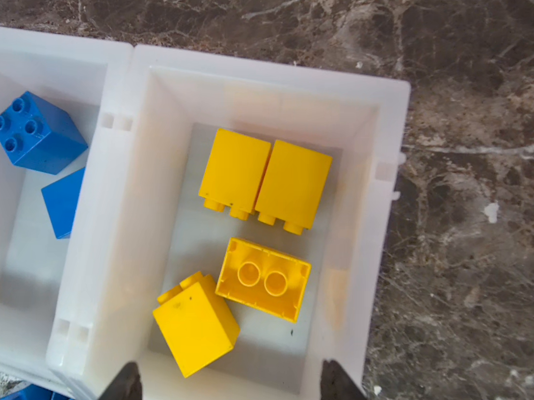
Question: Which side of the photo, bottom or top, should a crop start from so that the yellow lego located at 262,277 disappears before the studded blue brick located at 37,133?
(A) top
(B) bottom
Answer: B

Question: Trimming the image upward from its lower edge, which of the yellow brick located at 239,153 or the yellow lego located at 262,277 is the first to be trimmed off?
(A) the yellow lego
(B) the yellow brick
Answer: A

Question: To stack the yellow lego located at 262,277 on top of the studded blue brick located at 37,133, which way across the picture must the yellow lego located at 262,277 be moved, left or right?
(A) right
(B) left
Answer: B

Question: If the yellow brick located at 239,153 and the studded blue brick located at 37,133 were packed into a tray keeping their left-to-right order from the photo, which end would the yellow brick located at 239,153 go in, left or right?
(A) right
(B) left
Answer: A

